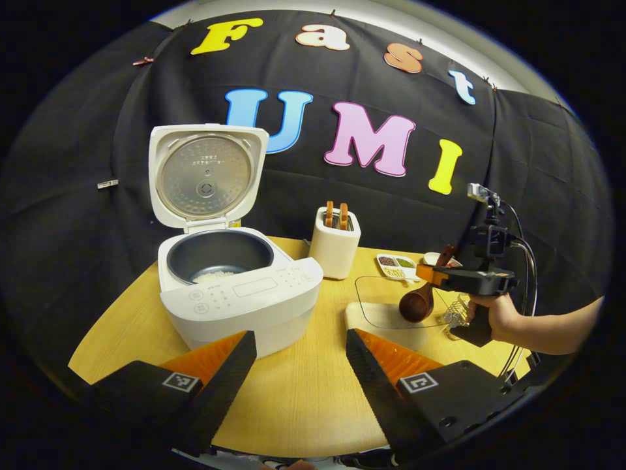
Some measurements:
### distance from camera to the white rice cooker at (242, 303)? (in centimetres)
approximately 20.4 cm

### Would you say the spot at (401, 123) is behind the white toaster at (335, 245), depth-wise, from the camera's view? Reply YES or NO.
YES

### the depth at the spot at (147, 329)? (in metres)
approximately 0.267 m

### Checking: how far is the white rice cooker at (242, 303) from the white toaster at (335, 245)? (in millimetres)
approximately 351 mm

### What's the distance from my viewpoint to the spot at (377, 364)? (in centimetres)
approximately 9.2 cm

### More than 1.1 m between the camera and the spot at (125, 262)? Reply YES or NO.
NO

